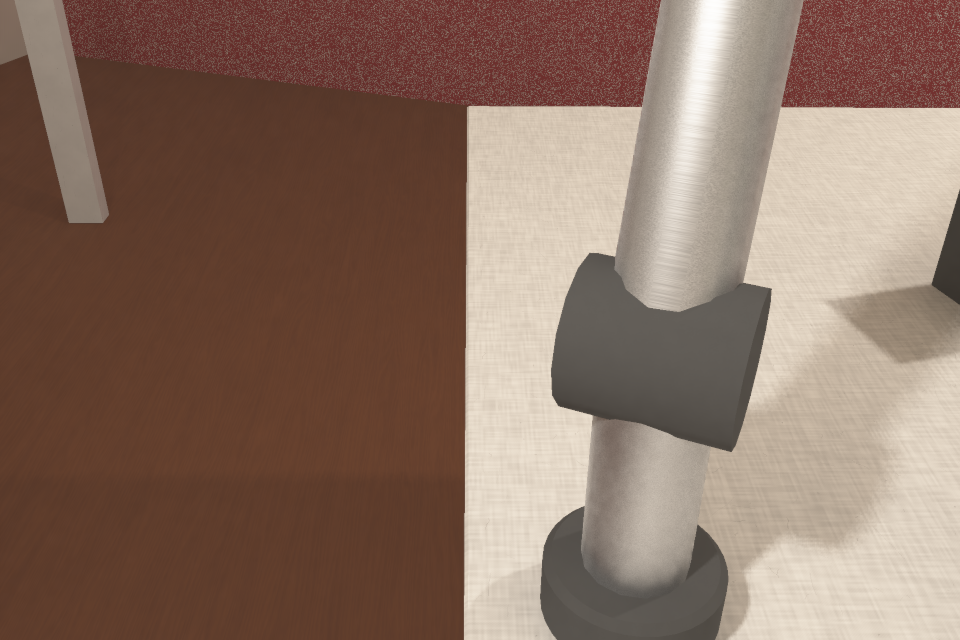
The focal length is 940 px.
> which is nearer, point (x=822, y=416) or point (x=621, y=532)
point (x=621, y=532)
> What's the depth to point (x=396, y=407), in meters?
approx. 1.743 m
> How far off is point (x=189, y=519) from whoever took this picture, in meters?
approx. 1.491 m
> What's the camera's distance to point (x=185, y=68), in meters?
approx. 3.478 m
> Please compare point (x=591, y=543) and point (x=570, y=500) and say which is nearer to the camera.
point (x=591, y=543)
